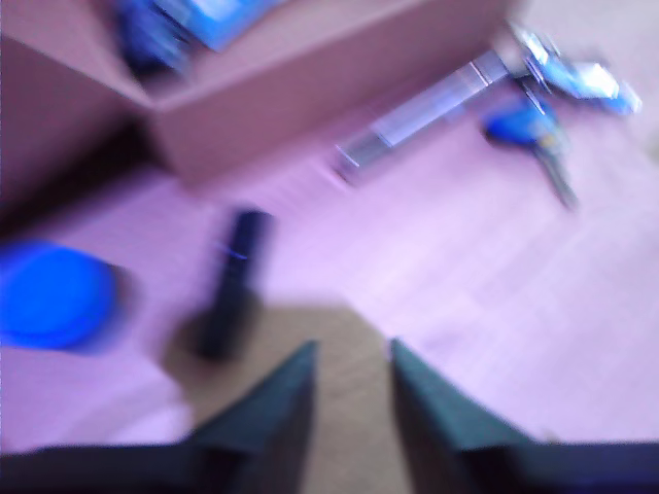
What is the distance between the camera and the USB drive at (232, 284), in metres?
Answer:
The range from the camera to the USB drive at (232, 284) is 0.195 metres.
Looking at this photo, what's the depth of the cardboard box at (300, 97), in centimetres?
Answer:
The distance between the lens and the cardboard box at (300, 97) is 20.4 centimetres.
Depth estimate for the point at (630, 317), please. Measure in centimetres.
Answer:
The distance between the lens and the point at (630, 317) is 20.7 centimetres.
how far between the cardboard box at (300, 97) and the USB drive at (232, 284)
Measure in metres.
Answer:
distance from the cardboard box at (300, 97) to the USB drive at (232, 284) is roughly 0.087 metres
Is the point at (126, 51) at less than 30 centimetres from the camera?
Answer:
Yes
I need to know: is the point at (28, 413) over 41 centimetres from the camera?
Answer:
No
